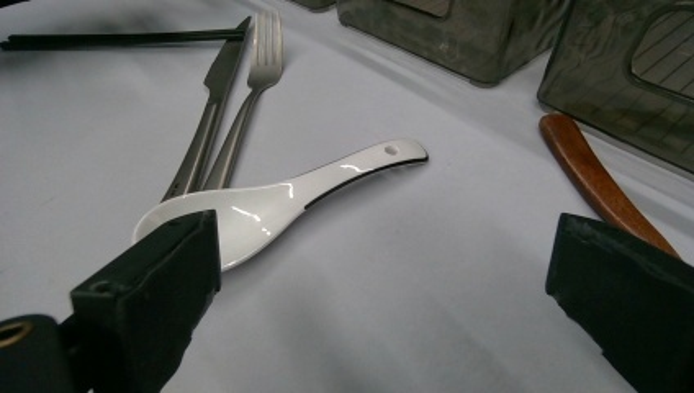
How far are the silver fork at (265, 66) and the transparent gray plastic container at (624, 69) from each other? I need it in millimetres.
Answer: 203 mm.
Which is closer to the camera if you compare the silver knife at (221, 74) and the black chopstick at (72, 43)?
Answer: The silver knife.
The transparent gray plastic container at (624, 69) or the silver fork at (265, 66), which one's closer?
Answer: The transparent gray plastic container.
